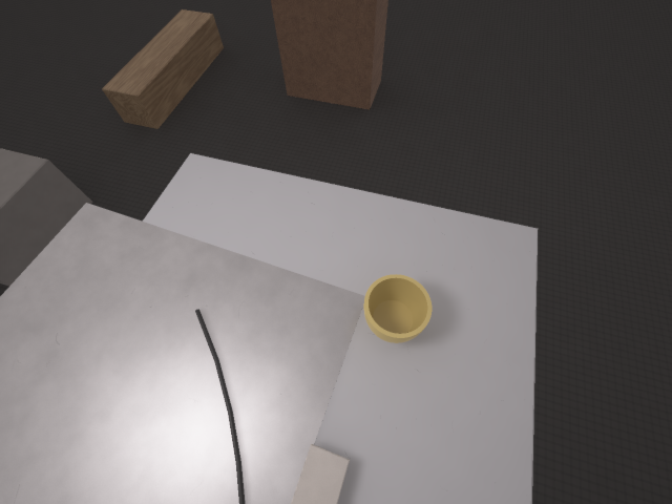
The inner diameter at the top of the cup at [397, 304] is 62 mm.
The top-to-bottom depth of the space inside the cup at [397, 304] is 46 mm.
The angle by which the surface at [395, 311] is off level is 0°.
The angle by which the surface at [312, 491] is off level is 0°.
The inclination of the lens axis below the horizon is 60°.
